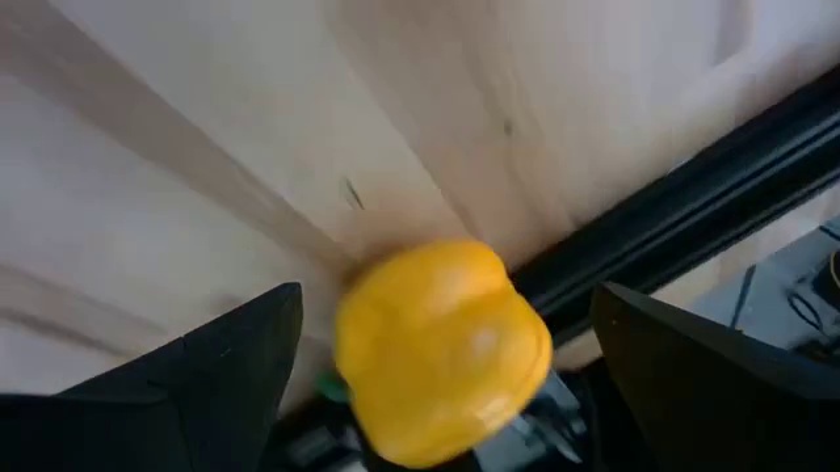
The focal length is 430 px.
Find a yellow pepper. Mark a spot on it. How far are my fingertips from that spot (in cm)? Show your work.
Where the fingertips would meet: pixel (461, 309), depth ≈ 10.9 cm
Yellow pepper: pixel (440, 348), depth ≈ 14.8 cm
Ahead = object depth - fingertip depth = 14.8 - 10.9 = 3.9 cm
Right of the fingertips ≈ -0.4 cm
Down from the fingertips ≈ 2.0 cm
Distance = √(ahead² + right² + down²) = √(3.9² + (-0.4)² + 2.0²) = 4.4 cm
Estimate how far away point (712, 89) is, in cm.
18.5
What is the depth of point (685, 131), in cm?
19.7
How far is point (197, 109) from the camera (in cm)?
11.9
